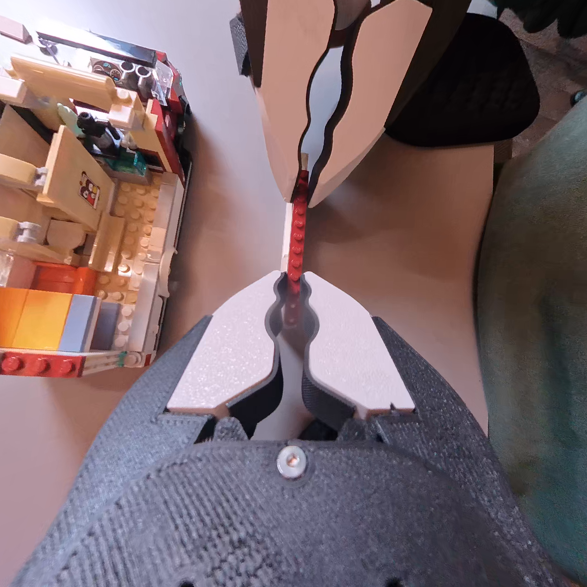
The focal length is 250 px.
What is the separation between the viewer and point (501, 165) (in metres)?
0.241

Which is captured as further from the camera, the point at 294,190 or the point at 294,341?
the point at 294,341

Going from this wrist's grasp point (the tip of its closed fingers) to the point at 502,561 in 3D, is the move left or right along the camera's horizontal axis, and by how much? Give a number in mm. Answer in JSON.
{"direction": "right", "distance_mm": 33}

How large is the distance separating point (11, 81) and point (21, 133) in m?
0.023

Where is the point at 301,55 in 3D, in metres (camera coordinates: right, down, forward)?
(0.004, -0.102, 0.105)

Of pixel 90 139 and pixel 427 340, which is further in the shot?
pixel 427 340

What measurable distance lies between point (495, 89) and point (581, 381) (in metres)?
0.251

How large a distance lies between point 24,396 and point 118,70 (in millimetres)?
186

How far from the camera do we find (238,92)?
19.5cm

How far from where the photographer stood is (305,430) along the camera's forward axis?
0.526 ft

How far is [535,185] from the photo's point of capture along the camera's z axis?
18.7cm

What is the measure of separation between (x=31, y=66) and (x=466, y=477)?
0.623 feet

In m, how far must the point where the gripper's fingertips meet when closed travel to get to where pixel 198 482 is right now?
0.109

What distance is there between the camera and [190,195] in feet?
0.570

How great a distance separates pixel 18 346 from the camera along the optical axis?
9.9 cm

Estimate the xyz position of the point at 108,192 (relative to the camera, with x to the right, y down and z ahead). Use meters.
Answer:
(-0.102, -0.056, 0.137)

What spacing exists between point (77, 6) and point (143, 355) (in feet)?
0.848

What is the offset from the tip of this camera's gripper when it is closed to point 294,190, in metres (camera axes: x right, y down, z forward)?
(0.001, -0.051, 0.000)

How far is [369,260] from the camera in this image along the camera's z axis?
0.193m

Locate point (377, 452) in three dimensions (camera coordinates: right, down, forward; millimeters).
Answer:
(18, 33, 51)

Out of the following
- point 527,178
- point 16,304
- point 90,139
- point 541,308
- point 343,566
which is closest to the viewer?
point 343,566

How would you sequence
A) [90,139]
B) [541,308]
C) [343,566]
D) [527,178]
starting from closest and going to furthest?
[343,566] < [90,139] < [541,308] < [527,178]

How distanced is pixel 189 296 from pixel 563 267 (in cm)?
24.5

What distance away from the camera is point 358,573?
37 mm

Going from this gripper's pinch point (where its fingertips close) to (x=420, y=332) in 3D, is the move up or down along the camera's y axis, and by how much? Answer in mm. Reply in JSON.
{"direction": "down", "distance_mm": 39}

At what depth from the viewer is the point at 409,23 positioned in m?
0.101

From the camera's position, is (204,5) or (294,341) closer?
(294,341)
